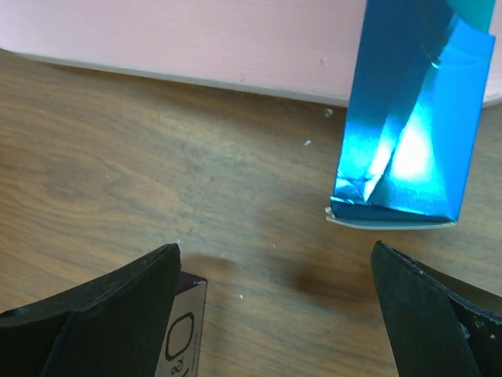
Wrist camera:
### how much do we shift the wrist sideways to center the fingers on the shiny blue carton at (425, 51)
Round it.
Right 4 centimetres

### Estimate the distance from the camera to the shiny blue carton at (425, 51). Round it.
10 centimetres

